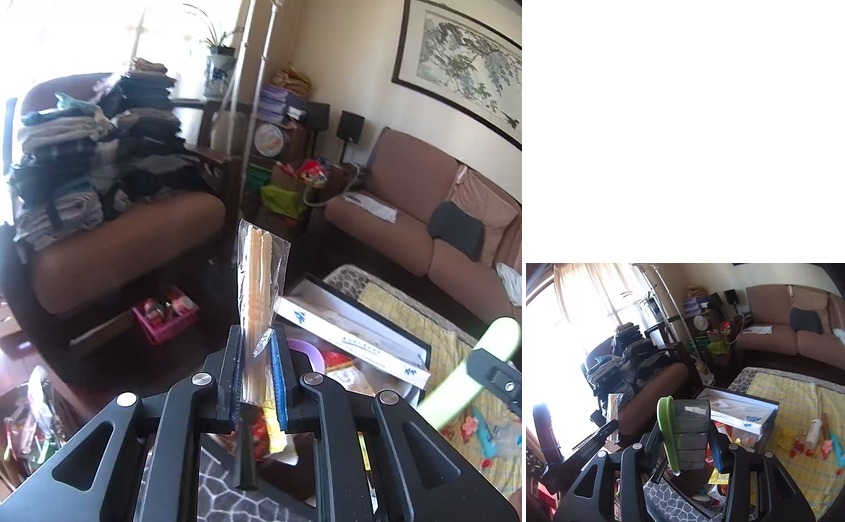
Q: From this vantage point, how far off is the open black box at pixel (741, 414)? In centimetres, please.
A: 29.1
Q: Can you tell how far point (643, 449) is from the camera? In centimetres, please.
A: 7.4
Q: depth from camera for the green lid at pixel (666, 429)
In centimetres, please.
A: 9.8
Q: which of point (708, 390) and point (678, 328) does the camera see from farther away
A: point (678, 328)
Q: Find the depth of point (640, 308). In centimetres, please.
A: 117.8
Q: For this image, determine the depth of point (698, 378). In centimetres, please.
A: 109.8
